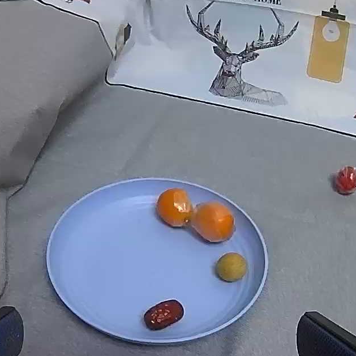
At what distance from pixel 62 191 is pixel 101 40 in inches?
9.70

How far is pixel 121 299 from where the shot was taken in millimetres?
356

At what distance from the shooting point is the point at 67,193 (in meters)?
0.468

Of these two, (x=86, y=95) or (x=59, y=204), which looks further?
(x=86, y=95)

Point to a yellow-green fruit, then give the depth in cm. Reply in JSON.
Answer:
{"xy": [231, 266], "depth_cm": 37.3}

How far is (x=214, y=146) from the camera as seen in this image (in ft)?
1.815

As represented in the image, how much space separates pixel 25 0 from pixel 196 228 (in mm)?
410

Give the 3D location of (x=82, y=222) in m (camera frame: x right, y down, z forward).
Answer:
(-0.095, 0.043, 0.414)

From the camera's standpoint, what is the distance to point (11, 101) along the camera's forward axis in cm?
42.2

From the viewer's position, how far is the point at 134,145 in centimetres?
54.9

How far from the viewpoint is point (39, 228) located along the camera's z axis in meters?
0.420

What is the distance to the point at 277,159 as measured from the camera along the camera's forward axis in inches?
21.23

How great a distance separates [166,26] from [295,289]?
0.536 metres

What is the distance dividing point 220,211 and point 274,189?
0.371 feet

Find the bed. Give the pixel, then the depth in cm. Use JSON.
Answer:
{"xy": [277, 296], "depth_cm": 36.8}

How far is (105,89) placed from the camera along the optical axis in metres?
0.658

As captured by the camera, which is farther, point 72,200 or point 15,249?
point 72,200

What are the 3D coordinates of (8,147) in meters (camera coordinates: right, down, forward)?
(-0.174, -0.034, 0.413)

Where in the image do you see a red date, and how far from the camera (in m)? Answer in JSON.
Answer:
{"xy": [163, 315], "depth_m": 0.327}
